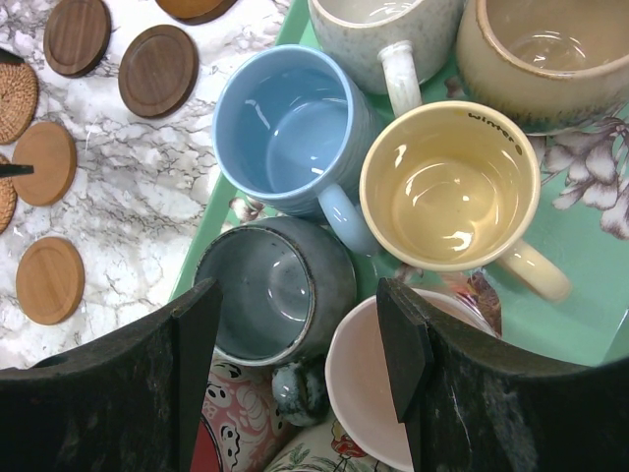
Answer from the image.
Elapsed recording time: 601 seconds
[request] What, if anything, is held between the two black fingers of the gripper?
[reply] The gripper does not appear to be holding anything.
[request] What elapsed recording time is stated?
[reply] The stated elapsed recording time is 601 seconds.
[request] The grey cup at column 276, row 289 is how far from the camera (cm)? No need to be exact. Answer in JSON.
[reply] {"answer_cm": 30}
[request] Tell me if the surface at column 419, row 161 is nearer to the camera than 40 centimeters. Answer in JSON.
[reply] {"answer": true}
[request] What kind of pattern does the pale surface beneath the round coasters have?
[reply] A grey-veined marble pattern
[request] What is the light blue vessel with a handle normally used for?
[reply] It is normally used for drinking beverages such as coffee or tea.
